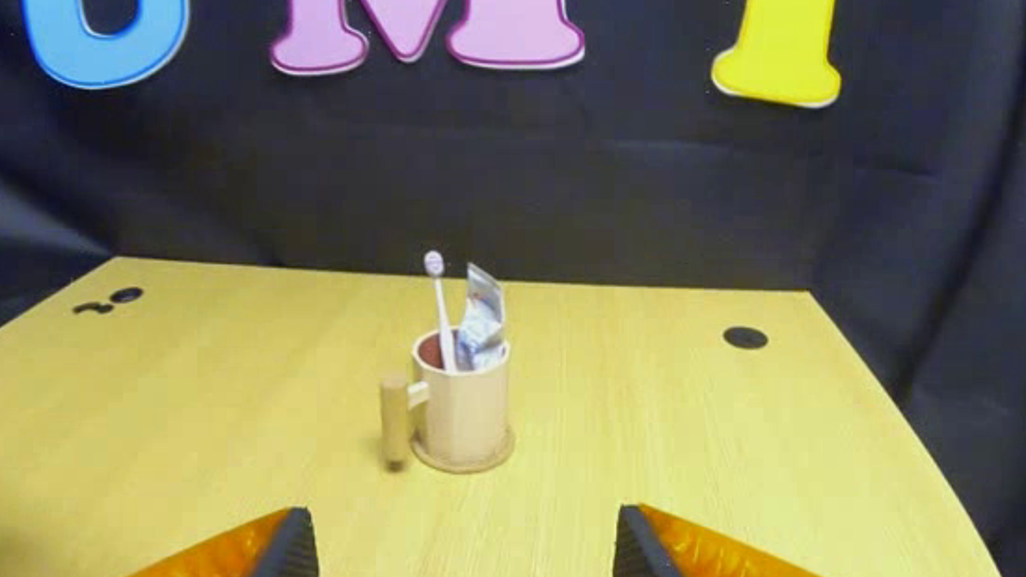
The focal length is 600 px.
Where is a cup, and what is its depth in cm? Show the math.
Position in the image: (447, 408)
Edges: (382, 402), (507, 402)
Apparent span = 507 - 382 = 125 px
True span ≈ 9.9 cm
Distance = focal length * true span / apparent span = 600 * 9.9 / 125 = 47.5 cm
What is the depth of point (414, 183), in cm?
75.0
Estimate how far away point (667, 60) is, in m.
0.61
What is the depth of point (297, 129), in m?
0.73
